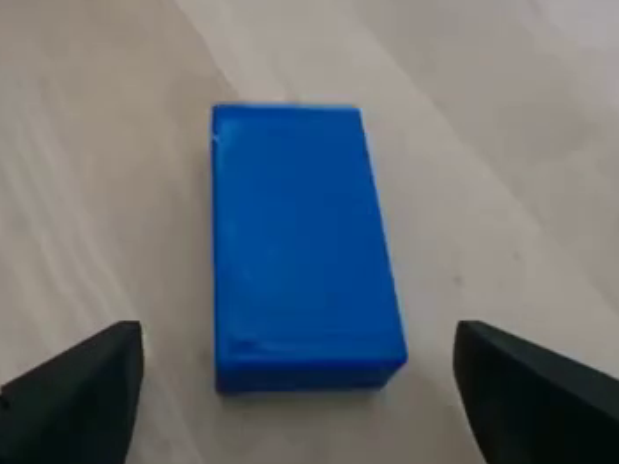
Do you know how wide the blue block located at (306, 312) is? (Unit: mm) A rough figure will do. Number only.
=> 33
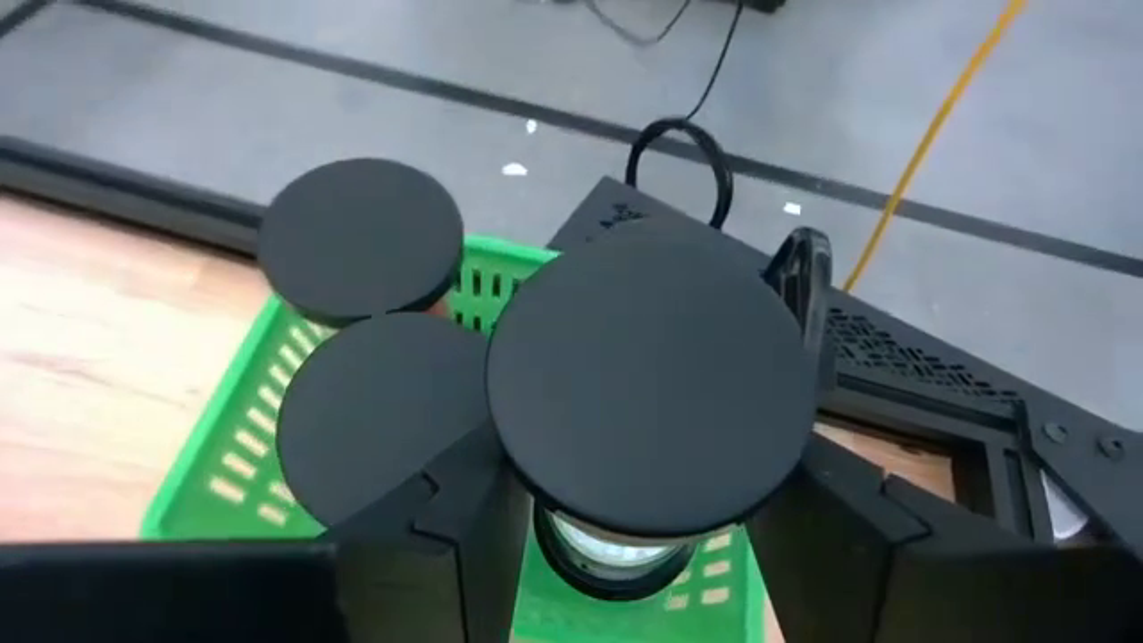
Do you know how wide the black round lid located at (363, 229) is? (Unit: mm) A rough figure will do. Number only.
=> 45
